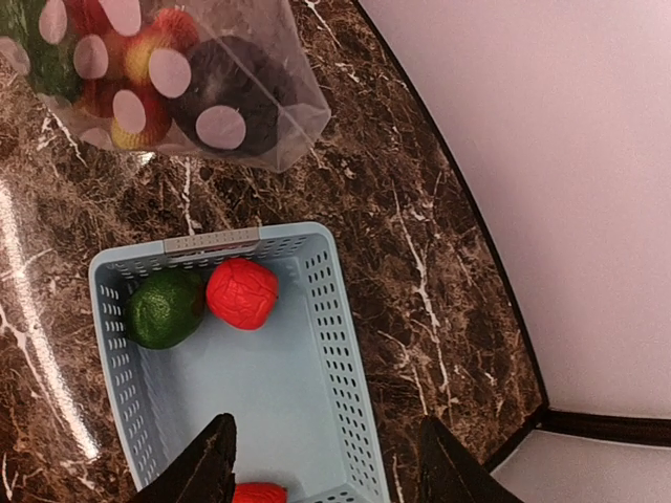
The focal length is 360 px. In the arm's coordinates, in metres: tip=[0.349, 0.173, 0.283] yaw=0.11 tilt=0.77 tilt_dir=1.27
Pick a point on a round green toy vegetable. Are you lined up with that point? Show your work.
Round green toy vegetable: pixel (166, 308)
Where the gripper would land if lowered straight down: (229, 365)
Error right in the image: about -0.060 m
Error up in the image: about 0.049 m
Image right, in the arm's axes = (cos(yaw), sin(yaw)) = (cos(0.11), sin(0.11)) = (0.994, 0.110)
Image up, in the arm's axes = (-sin(yaw), cos(yaw)) = (-0.110, 0.994)
Move = error right * image right + error up * image up = -0.060 * (0.994, 0.110) + 0.049 * (-0.110, 0.994) = (-0.065, 0.042) m
Target = tip + move = (0.349, 0.173) + (-0.065, 0.042) = (0.284, 0.215) m
Length of the move = sqrt((-0.065)^2 + 0.042^2) = 0.077 m
Lined up (within 0.02 m)? 0.077 >= 0.02, so no
